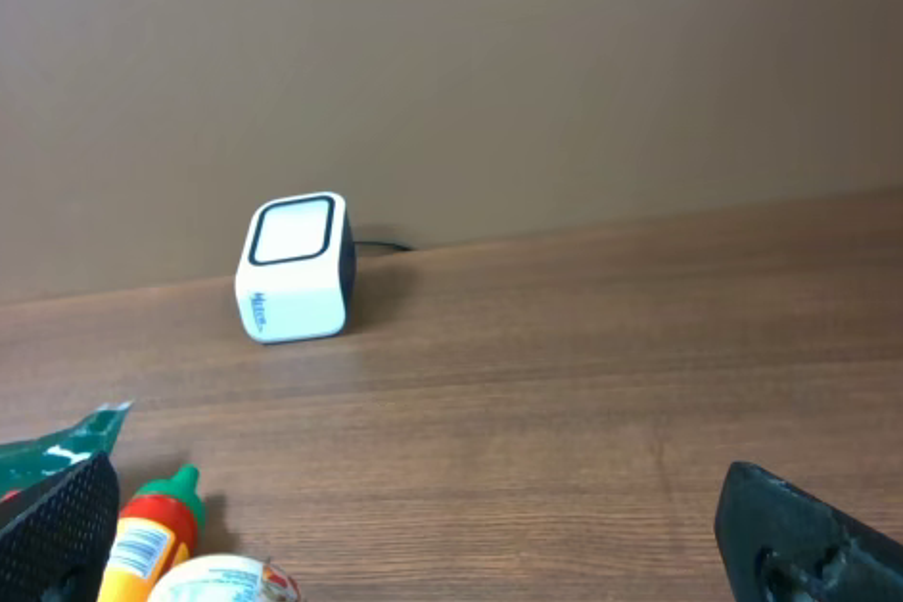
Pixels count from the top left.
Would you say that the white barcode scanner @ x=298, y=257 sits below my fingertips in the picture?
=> No.
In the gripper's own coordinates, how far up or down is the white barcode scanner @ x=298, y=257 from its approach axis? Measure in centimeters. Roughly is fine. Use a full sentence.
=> The up/down offset of the white barcode scanner @ x=298, y=257 from the tool axis, in the gripper frame, is 14 centimeters down.
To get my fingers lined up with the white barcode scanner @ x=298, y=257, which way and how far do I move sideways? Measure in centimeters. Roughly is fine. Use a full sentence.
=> The arm's lateral step to align the jaws with the white barcode scanner @ x=298, y=257 is 10 centimeters left.
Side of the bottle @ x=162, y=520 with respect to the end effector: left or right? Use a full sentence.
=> The bottle @ x=162, y=520 lies to the gripper's left.
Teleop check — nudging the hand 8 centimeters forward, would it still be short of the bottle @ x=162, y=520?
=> Yes
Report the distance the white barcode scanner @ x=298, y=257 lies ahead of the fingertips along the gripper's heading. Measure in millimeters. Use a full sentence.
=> The gripper's remaining advance to be level with the white barcode scanner @ x=298, y=257 is 398 millimeters.
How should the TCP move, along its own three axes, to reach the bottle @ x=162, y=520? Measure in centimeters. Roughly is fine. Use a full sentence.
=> The fingertips will meet the bottle @ x=162, y=520 after a gripper-frame move of 13 centimeters left, 17 centimeters down and 15 centimeters forward.
